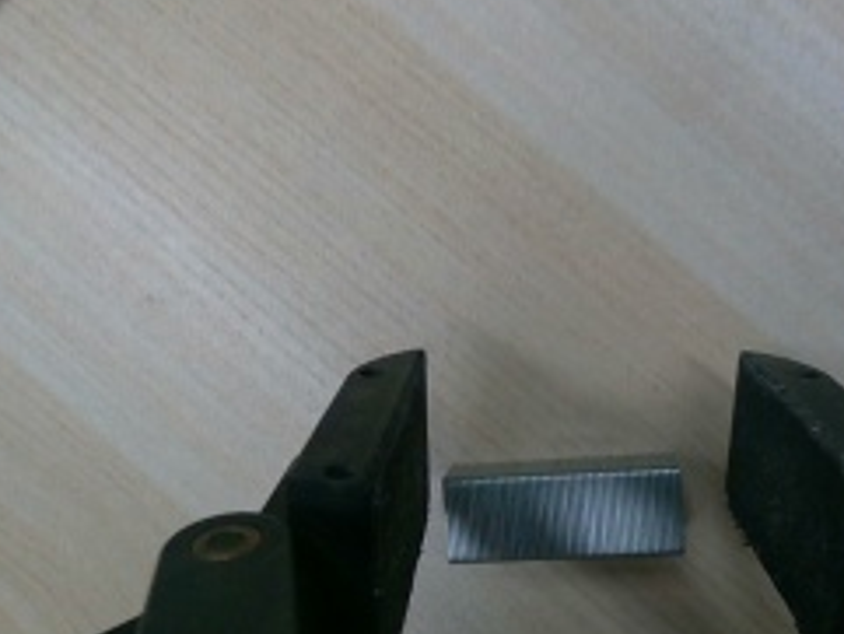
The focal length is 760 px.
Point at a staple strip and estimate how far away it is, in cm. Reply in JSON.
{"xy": [569, 509], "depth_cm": 10.7}
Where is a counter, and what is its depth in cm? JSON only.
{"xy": [124, 260], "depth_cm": 12.2}
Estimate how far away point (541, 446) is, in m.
0.12
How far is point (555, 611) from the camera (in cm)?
11.9
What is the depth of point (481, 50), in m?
0.11
